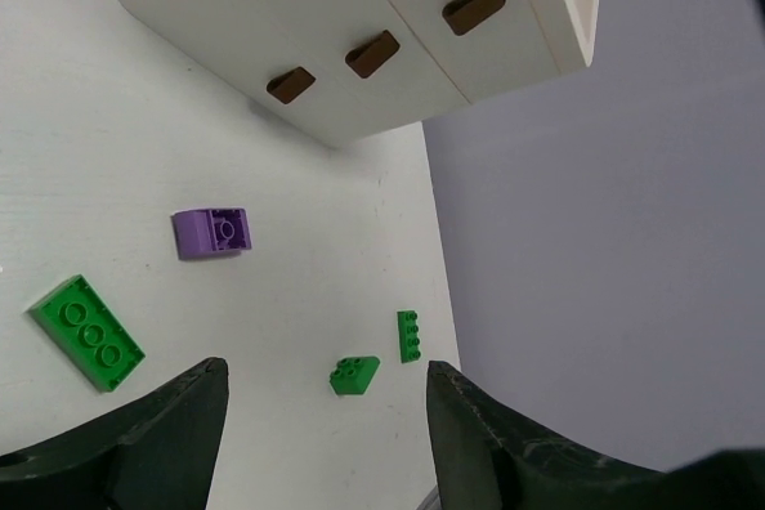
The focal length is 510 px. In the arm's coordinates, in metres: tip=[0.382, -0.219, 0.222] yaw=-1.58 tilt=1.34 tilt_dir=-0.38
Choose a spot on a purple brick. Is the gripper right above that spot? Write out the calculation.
Purple brick: at (213, 232)
Where the gripper would land: (1, 398)
Offset right in the image ≈ 0.105 m
Offset up in the image ≈ 0.122 m
Image right, in the arm's axes = (cos(yaw), sin(yaw)) = (cos(-1.58), sin(-1.58)) = (-0.009, -1.000)
Image up, in the arm's axes = (-sin(yaw), cos(yaw)) = (1.000, -0.009)
Move = offset right × image right + offset up × image up = 0.105 × (-0.009, -1.000) + 0.122 × (1.000, -0.009) = (0.121, -0.106) m
Goal = tip + move = (0.382, -0.219) + (0.121, -0.106) = (0.503, -0.325) m
Distance to move = √(0.121² + (-0.106)²) = 0.161 m
Lined up (within 0.02 m)? 0.161 ≥ 0.02, so no
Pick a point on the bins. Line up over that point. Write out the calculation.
Bins: at (329, 53)
Where the gripper would land: (1, 398)
Offset right in the image ≈ 0.132 m
Offset up in the image ≈ 0.256 m
Image right, in the arm's axes = (cos(yaw), sin(yaw)) = (cos(-1.58), sin(-1.58)) = (-0.009, -1.000)
Image up, in the arm's axes = (-sin(yaw), cos(yaw)) = (1.000, -0.009)
Move = offset right × image right + offset up × image up = 0.132 × (-0.009, -1.000) + 0.256 × (1.000, -0.009) = (0.255, -0.134) m
Goal = tip + move = (0.382, -0.219) + (0.255, -0.134) = (0.637, -0.353) m
Distance to move = √(0.255² + (-0.134)²) = 0.288 m
Lined up to begin with (within 0.02 m)? 0.288 ≥ 0.02, so no
